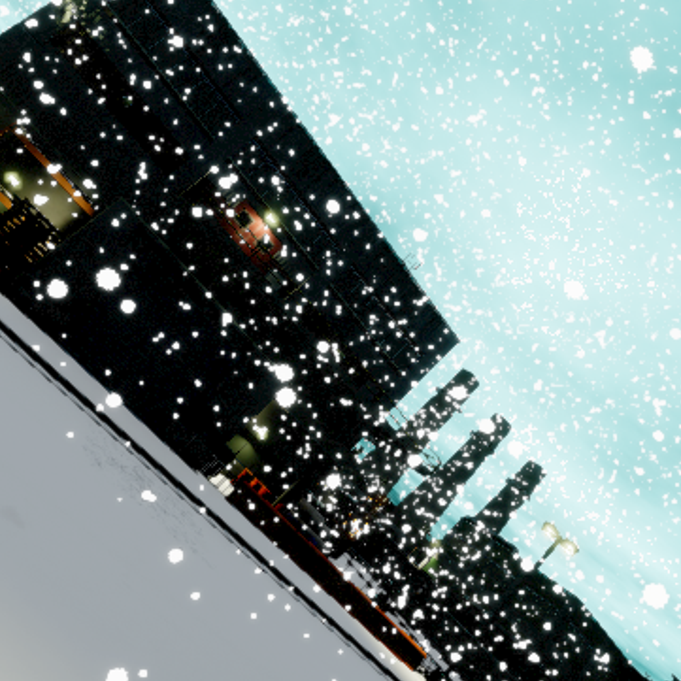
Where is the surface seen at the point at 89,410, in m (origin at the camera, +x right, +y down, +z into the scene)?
(-6.98, 2.02, 17.82)

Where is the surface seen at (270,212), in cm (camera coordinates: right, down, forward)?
(-341, -651, 3179)

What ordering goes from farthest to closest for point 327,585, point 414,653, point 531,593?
1. point 531,593
2. point 414,653
3. point 327,585

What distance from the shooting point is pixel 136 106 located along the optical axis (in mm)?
29220

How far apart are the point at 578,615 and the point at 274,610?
6206 centimetres

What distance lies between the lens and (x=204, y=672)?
9.04m

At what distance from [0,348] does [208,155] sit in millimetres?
17255

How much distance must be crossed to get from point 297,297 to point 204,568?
65.5 ft

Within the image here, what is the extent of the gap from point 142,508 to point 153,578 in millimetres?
3496

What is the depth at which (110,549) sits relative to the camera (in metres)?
10.1

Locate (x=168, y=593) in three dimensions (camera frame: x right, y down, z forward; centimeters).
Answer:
(-292, 440, 1066)

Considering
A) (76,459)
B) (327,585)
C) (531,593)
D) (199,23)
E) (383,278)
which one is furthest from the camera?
(531,593)

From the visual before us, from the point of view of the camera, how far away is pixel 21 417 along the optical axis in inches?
484

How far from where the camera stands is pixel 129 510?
1296 cm

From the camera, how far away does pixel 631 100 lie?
7.54m

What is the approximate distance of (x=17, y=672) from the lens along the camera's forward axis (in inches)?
223

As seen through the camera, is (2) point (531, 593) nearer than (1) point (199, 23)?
No

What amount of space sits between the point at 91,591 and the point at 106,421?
409 inches

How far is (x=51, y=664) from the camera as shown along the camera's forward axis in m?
6.16

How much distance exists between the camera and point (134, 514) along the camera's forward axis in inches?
515

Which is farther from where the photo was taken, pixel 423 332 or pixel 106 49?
pixel 423 332

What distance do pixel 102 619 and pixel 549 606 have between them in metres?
70.5
